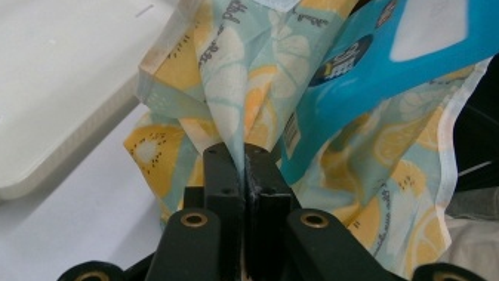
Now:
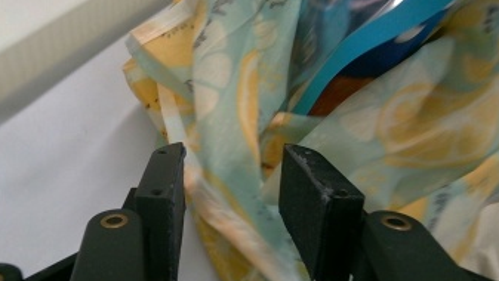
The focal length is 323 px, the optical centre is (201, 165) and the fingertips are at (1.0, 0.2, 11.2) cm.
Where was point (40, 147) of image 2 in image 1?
[68, 219]
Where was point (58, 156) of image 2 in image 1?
[80, 225]
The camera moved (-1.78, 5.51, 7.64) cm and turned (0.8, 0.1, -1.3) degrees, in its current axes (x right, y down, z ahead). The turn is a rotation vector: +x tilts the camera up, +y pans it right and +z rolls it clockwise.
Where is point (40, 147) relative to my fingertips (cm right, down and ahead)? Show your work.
Same point in image 1: (68, 219)
Lens distortion: small
With the camera's turn undone = (68, 219) rotated by (-0.8, -0.1, 1.3) degrees = (66, 221)
Disparity in y = 221 - 147 = 74 px
Pixels from centre = 221 - 165 = 56 px
Depth = (focal length × move down - pixels from centre × move ahead) / disparity = (323 × 5.51 - 56 × 7.64) / 74 = (1779.73 - 427.84) / 74 = 1351.89 / 74 = 18.3 cm
Right of the camera = (x - centre x) × depth / focal length = (40 - 201) × 18.3 / 323 = -9.1 cm
Down from the camera = (y - centre y) × depth / focal length = (147 - 165) × 18.3 / 323 = -1.0 cm
From the fingertips = (right, down, depth) - fingertips = (-9.1, -1.0, 18.3) - (1.0, 0.2, 11.2) = (-10.1, -1.2, 7.1) cm
Between the fingers? no
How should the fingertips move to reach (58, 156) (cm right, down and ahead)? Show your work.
Same point in image 1: (80, 225)
Lens distortion: small
With the camera's turn undone = (80, 225) rotated by (-0.8, -0.1, 1.3) degrees = (78, 227)
Disparity in y = 227 - 156 = 71 px
Pixels from centre = 227 - 165 = 62 px
Depth = (focal length × move down - pixels from centre × move ahead) / disparity = (323 × 5.51 - 62 × 7.64) / 71 = (1779.73 - 473.68) / 71 = 1306.05 / 71 = 18.4 cm
Right of the camera = (x - centre x) × depth / focal length = (58 - 201) × 18.4 / 323 = -8.1 cm
Down from the camera = (y - centre y) × depth / focal length = (156 - 165) × 18.4 / 323 = -0.5 cm
From the fingertips = (right, down, depth) - fingertips = (-8.1, -0.5, 18.4) - (1.0, 0.2, 11.2) = (-9.1, -0.7, 7.2) cm
Between the fingers? no
